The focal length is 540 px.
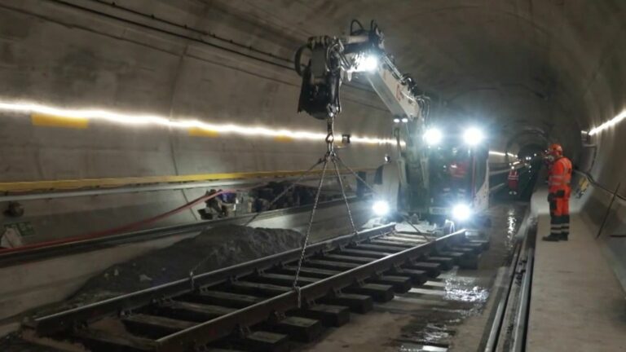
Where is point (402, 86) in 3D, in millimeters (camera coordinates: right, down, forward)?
(1483, -1483, 8953)

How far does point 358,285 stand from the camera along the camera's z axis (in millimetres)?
6621

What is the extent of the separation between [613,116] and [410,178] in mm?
5756

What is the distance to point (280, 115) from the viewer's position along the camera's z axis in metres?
14.1

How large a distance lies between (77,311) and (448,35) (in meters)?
12.2

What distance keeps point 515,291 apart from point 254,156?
736 cm

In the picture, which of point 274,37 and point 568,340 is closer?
point 568,340

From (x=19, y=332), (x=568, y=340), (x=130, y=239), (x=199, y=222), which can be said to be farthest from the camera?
(x=199, y=222)

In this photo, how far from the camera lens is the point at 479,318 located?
599cm

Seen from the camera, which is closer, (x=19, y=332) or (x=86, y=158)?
(x=19, y=332)

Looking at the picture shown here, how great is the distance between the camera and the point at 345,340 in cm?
532

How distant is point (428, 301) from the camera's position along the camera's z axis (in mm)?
6762

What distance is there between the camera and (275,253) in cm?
923

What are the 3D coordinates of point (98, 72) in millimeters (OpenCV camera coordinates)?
(-3484, -1686, 8742)

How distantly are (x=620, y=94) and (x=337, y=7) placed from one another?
19.7 ft

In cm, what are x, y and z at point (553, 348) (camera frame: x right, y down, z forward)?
(197, 141, 441)

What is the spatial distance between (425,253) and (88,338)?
5447 mm

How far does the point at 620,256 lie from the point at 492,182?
794 inches

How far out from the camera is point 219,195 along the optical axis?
11031mm

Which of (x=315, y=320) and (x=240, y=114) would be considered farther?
(x=240, y=114)

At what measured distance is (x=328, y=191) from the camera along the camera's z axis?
50.4 ft

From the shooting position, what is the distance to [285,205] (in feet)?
42.0

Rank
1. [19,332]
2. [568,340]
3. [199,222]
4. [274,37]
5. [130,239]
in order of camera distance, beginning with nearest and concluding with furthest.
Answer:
[568,340] < [19,332] < [130,239] < [199,222] < [274,37]
